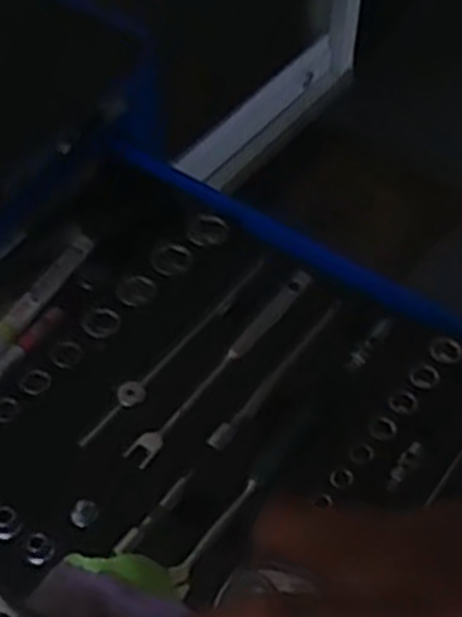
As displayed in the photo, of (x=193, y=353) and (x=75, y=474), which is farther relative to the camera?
(x=193, y=353)

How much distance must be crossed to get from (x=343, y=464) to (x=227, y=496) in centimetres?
7.1

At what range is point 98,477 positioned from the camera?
51.8cm

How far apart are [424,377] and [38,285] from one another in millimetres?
263

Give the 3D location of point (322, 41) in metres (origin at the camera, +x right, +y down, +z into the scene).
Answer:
(0.213, -0.622, 2.155)

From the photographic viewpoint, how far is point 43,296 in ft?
1.971

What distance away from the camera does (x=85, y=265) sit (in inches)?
24.29

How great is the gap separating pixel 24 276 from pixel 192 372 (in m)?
0.142

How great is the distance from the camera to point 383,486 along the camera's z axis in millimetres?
522

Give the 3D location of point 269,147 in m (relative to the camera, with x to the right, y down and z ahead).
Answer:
(0.100, -0.414, 2.360)

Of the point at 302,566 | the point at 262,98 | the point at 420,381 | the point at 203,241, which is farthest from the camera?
the point at 262,98

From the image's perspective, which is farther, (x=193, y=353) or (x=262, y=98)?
(x=262, y=98)

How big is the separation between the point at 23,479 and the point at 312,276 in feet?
0.797

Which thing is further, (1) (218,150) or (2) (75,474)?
(1) (218,150)

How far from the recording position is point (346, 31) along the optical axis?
215.1cm

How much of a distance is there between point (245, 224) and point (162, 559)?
0.252m

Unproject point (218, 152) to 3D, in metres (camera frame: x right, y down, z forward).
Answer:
(-0.031, -0.390, 2.283)

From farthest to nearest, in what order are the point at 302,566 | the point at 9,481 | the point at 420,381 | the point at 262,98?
the point at 262,98
the point at 420,381
the point at 9,481
the point at 302,566

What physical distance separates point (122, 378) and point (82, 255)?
106mm

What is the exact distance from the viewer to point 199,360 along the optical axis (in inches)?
22.84

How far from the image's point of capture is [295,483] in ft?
1.701

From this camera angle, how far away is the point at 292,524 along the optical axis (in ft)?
1.081

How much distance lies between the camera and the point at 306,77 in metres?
2.193
